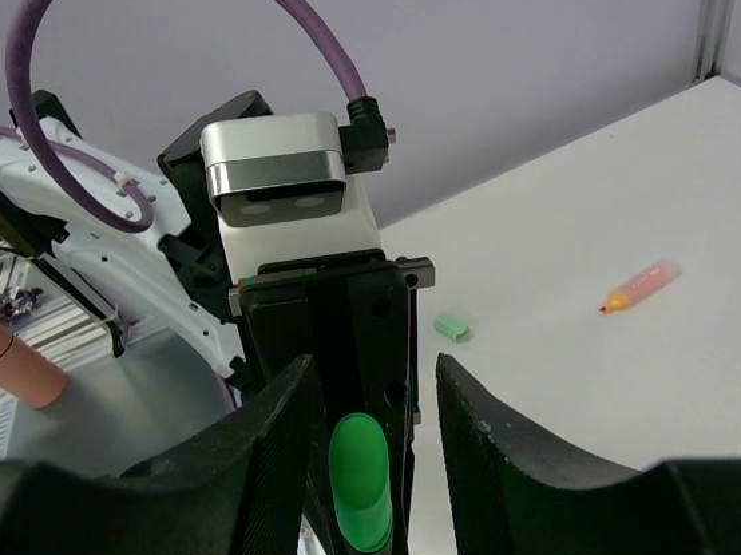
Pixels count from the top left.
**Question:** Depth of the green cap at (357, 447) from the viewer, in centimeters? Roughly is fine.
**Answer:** 14 cm

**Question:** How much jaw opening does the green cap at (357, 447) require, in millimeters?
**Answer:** 16 mm

